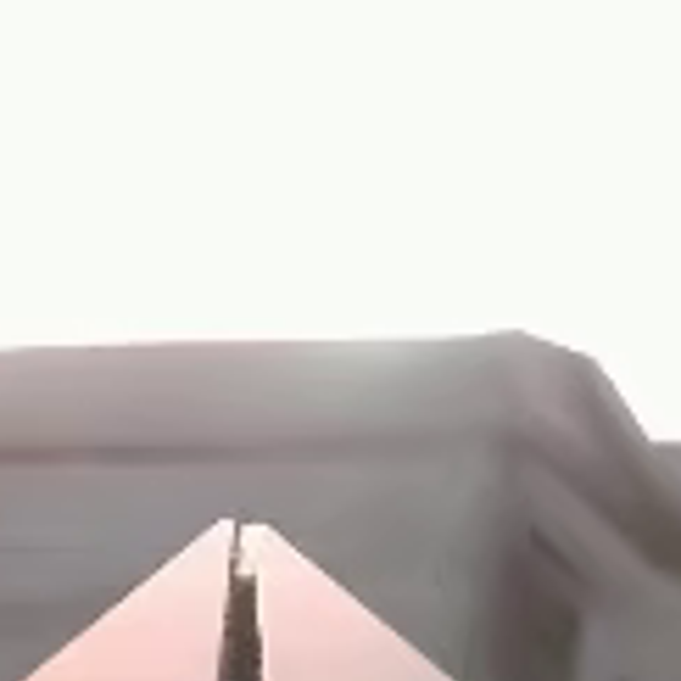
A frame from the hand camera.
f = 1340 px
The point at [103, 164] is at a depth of 38.7 centimeters.
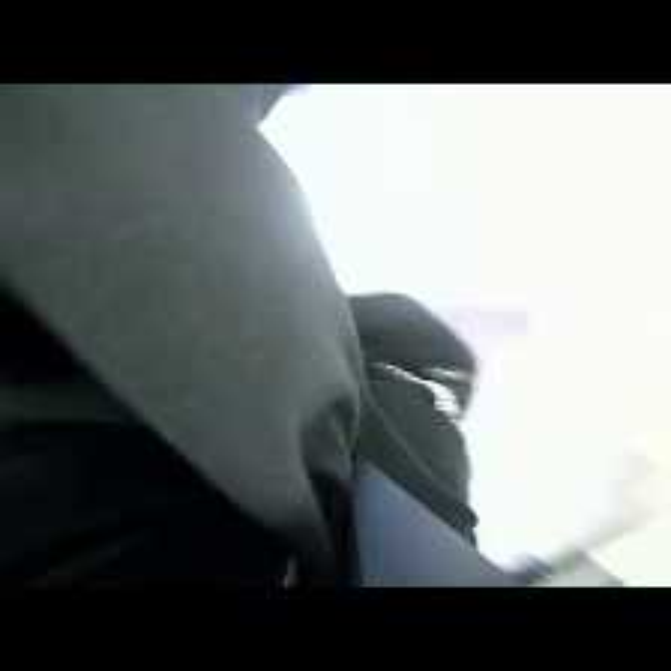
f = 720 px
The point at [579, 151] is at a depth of 31.8 centimeters.
